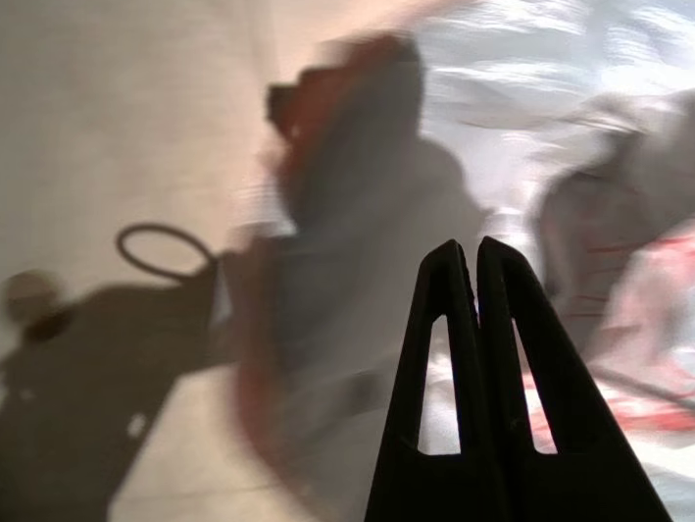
[request] Roughly how far is the spot at pixel (194,300) from the spot at pixel (202,280) in the actual scene?
[reply] 0.019m.
[request] Is the spot at pixel (203,248) more than 0.22m from where the picture was taken? (yes/no)
[reply] Yes.
[request] From where this photo was taken, how far away is the spot at pixel (124,491)?
[reply] 0.577m.
[request] Looking at this photo, what's the depth of the spot at pixel (104,362)?
[reply] 0.560m.
[request] Work out how far the spot at pixel (69,441) is from the camera's viewpoint.
[reply] 0.576m.
